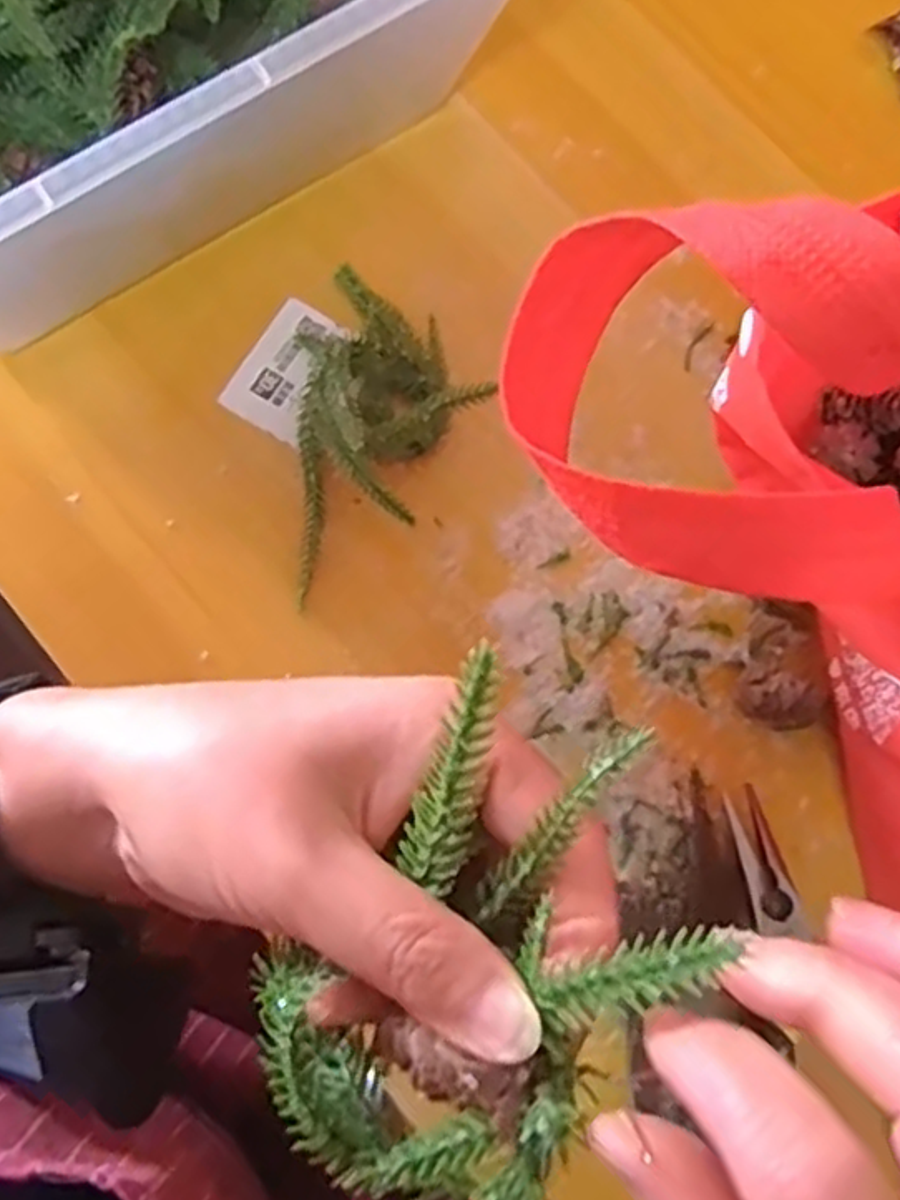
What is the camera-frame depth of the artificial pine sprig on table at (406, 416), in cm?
39.2
